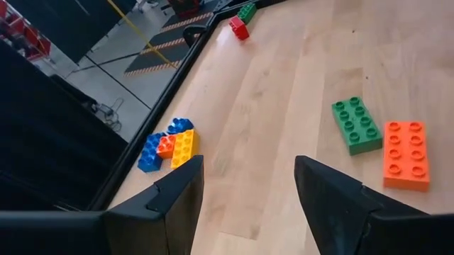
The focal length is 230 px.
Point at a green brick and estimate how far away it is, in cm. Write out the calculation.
Location: (357, 124)
Edges: (341, 132), (372, 119)
Apparent span = sqrt((372 - 341)**2 + (132 - 119)**2) = 34 px
Actual span ~ 3.3 cm
Distance from the camera = focal length * actual span / apparent span = 230 * 3.3 / 34 = 22.3 cm
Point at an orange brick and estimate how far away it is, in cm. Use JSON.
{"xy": [406, 154], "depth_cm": 20.4}
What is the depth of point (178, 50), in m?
2.874
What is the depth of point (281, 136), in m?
0.300
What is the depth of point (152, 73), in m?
2.782
